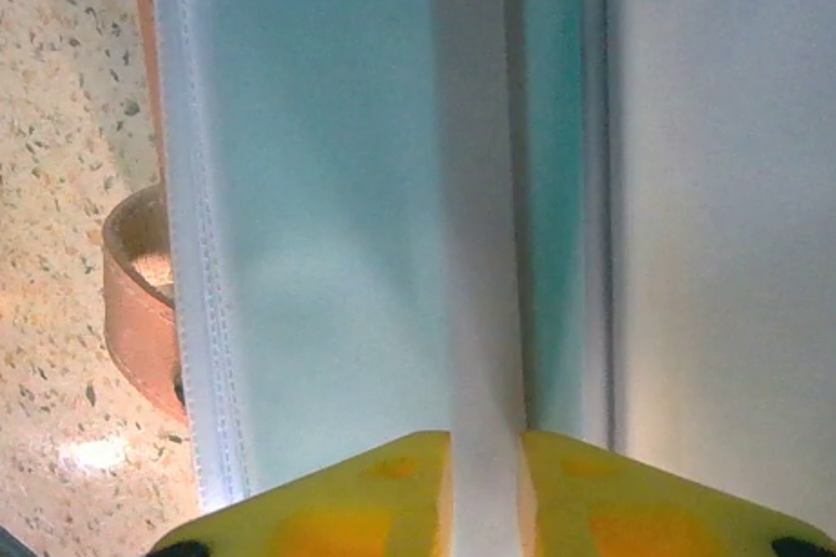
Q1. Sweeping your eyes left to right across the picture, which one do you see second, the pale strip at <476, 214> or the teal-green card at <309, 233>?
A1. the pale strip

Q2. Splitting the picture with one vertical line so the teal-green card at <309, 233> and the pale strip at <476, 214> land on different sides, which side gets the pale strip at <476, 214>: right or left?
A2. right

